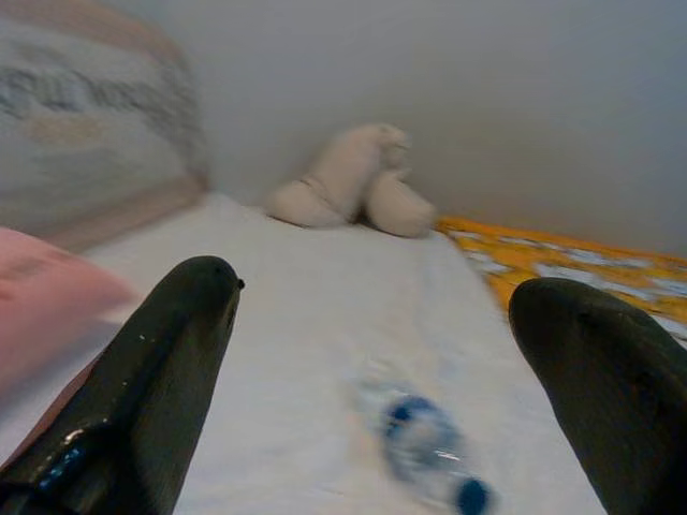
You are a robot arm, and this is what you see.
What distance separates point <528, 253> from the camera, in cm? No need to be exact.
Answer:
116 centimeters
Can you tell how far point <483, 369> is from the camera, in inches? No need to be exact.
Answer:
23 inches
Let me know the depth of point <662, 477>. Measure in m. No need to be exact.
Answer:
0.06 meters
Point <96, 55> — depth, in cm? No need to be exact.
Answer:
89 centimeters
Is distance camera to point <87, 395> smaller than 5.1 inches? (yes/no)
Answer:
yes
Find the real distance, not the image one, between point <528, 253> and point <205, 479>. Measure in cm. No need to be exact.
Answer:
102 centimeters
